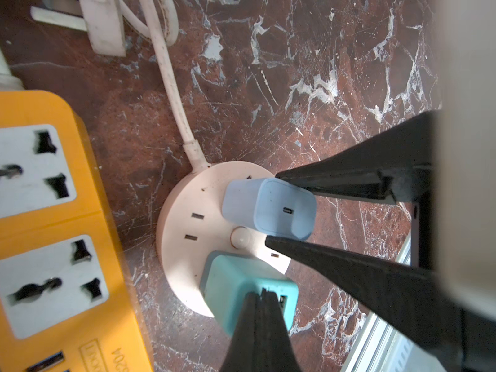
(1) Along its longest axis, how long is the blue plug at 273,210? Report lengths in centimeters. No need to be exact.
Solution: 6cm
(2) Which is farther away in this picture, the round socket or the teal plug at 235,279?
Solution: the round socket
